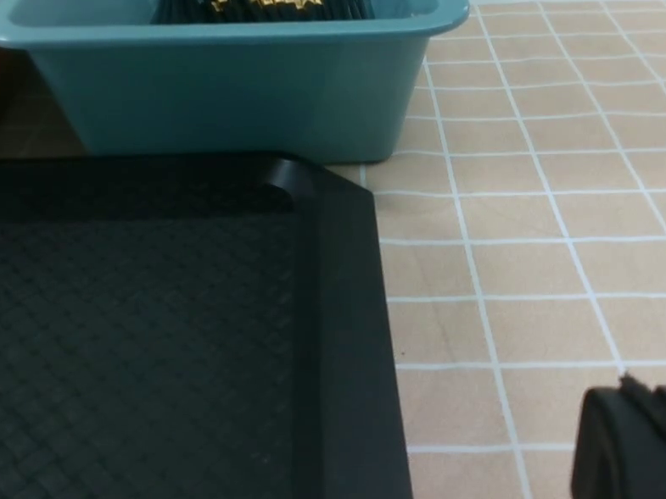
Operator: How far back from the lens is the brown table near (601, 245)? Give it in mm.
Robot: 360
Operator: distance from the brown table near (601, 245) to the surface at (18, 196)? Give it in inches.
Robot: 11.4
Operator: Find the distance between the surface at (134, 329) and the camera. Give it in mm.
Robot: 321
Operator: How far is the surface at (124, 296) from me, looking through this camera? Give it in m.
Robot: 0.337
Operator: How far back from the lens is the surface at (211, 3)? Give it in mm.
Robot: 580
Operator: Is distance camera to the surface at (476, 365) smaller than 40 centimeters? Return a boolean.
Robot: true
